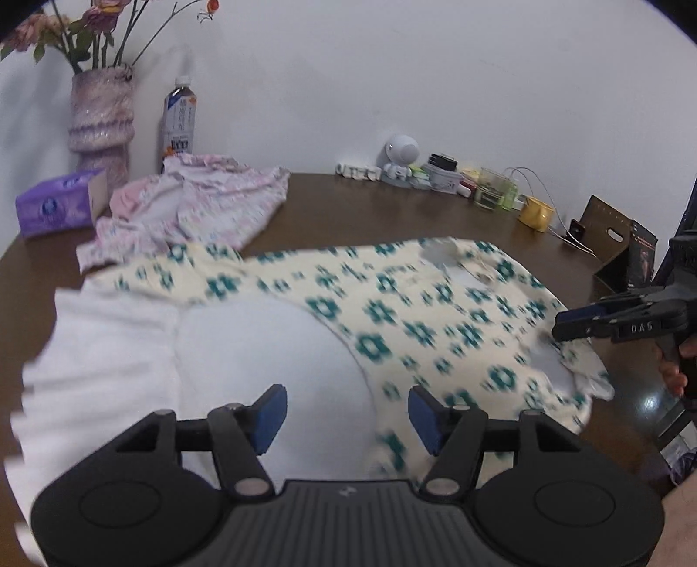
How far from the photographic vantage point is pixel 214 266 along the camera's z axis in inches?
11.21

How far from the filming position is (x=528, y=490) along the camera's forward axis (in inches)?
2.07

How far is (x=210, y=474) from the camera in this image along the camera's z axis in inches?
5.74

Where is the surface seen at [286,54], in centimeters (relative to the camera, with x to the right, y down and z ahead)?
(-12.7, -54.0, 49.9)

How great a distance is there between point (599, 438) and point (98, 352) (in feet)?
1.422

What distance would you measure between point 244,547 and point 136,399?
169 millimetres

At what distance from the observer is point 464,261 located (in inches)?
15.85

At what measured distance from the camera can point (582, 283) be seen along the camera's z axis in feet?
1.768

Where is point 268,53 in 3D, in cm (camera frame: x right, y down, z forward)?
(-16.1, -53.2, 48.2)

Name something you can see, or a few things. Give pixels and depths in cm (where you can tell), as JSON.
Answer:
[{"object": "flower vase", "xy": [102, 117]}, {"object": "crumpled pink garment", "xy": [196, 204], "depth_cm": 35.7}, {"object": "bottle", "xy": [179, 117], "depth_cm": 43.8}, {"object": "purple tissue box", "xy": [57, 204]}, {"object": "white figurine", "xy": [401, 157], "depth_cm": 72.1}, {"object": "brown table", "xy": [370, 209], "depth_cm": 55.5}]

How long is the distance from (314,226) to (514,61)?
0.891m

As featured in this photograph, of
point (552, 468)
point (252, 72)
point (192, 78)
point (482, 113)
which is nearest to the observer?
point (552, 468)

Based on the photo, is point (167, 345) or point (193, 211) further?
point (193, 211)

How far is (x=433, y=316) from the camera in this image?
0.313 meters

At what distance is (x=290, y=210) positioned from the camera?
1.581 feet

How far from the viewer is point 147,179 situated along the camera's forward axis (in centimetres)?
39.6

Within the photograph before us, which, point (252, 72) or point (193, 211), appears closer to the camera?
point (193, 211)

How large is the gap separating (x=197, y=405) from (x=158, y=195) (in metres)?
0.339
